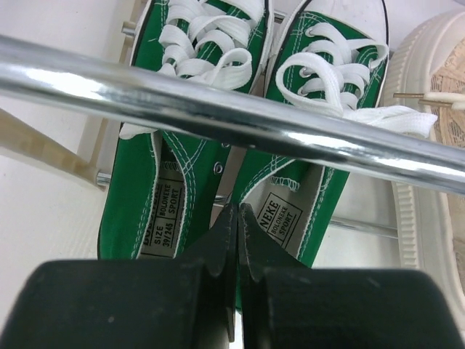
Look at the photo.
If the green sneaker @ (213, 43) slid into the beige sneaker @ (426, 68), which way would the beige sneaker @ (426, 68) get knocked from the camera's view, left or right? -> right
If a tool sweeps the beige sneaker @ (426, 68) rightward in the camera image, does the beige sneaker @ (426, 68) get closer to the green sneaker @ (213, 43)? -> no
